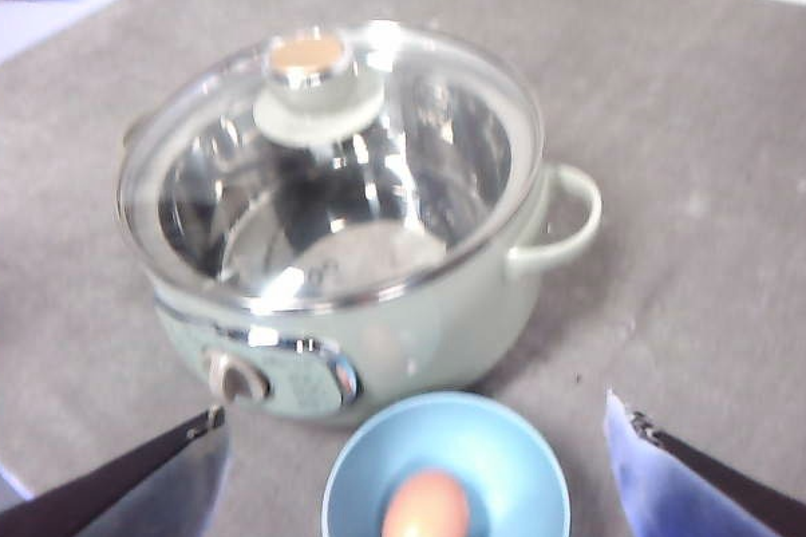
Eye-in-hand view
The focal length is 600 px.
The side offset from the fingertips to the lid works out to 6.5 centimeters left.
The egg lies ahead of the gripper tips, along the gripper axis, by 14.2 centimeters.
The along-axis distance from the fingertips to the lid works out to 35.2 centimeters.
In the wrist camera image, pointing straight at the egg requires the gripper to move down.
